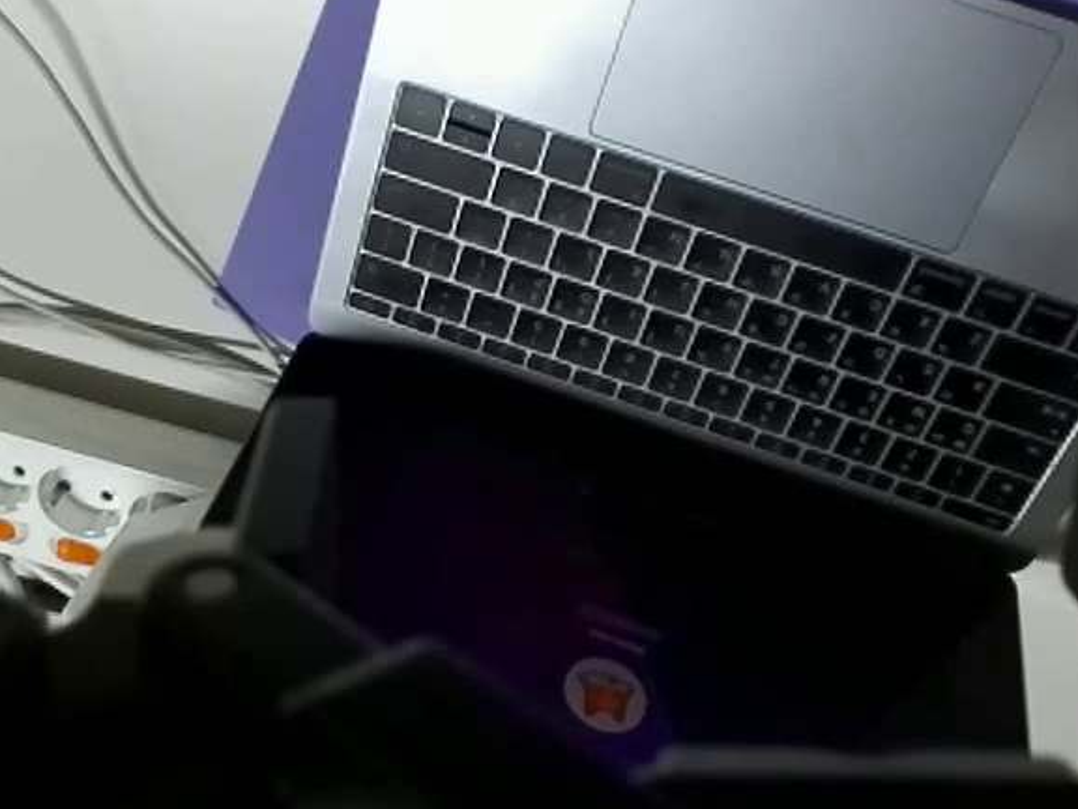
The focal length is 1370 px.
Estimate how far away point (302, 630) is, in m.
0.11
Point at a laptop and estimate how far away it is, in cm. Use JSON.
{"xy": [816, 203], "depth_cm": 48.9}
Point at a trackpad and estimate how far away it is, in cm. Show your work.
Pixel: (809, 77)
Edges: (629, 17), (1009, 145)
Size in the image = √((1009 - 629)² + (145 - 17)²) = 401 px
True size ≈ 13.6 cm
Depth = focal length · true size / size in the image = 1370 · 13.6 / 401 = 46.5 cm
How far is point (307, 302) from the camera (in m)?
0.57
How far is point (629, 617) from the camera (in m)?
0.49
